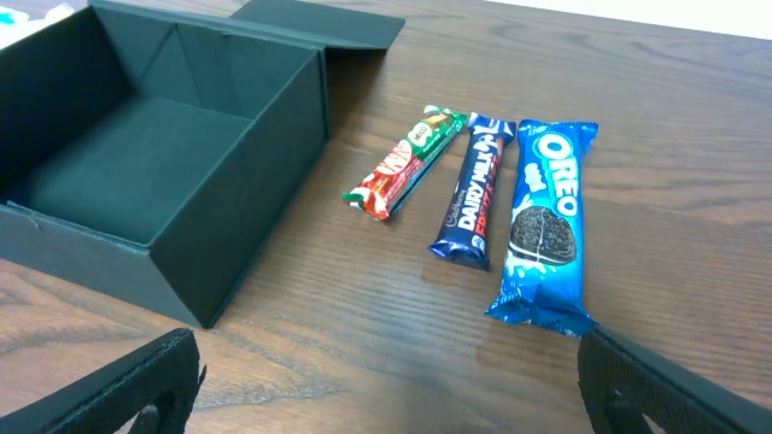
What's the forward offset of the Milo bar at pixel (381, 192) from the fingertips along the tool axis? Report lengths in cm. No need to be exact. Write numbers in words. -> Seventeen centimetres.
